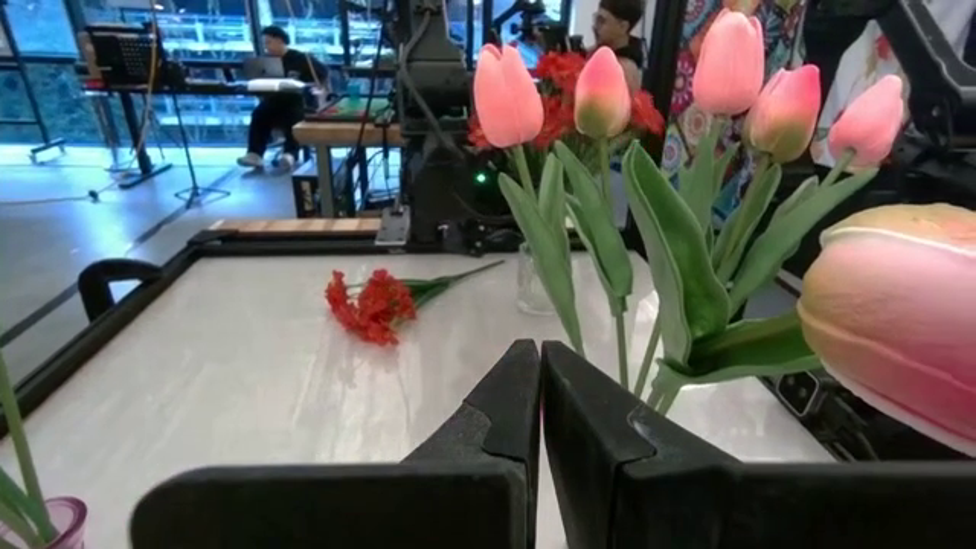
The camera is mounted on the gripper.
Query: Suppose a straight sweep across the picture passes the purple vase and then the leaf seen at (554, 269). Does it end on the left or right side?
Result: right
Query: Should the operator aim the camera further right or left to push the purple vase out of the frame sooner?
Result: right
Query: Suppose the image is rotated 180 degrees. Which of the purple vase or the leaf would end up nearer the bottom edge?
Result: the leaf
